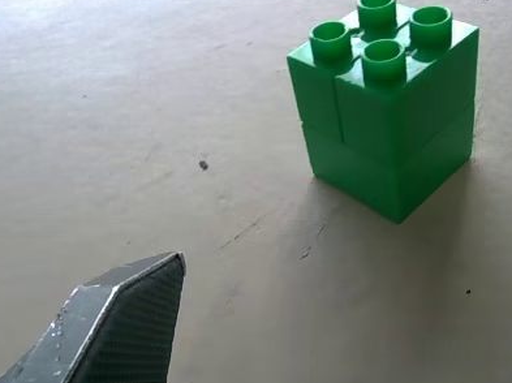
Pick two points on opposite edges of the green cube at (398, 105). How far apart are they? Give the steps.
Actual span ≈ 4.7 cm
Endpoints: (296, 100), (474, 110)
Apparent span = sqrt((474 - 296)^2 + (110 - 100)^2) = 178 px
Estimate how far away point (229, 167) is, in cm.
16.3
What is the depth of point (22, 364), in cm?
6.3
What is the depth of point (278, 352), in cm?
11.7
